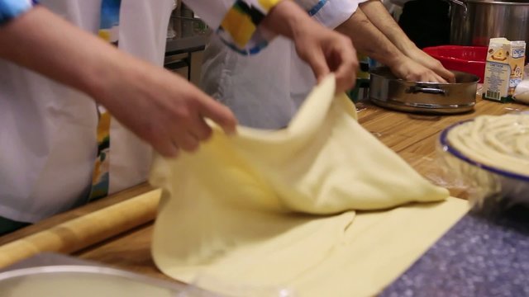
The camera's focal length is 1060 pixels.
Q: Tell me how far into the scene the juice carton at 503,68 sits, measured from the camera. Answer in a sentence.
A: Its depth is about 2.63 m.
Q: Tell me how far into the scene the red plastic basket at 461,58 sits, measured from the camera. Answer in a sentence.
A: Its depth is about 2.95 m.
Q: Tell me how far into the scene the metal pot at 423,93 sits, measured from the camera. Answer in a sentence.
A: Its depth is about 2.45 m.
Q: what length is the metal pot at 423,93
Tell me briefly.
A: Roughly 0.25 m.
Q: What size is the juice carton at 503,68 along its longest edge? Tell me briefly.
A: Roughly 0.15 m at its longest.
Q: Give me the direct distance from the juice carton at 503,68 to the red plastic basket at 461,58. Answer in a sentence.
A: The distance is about 0.32 m.
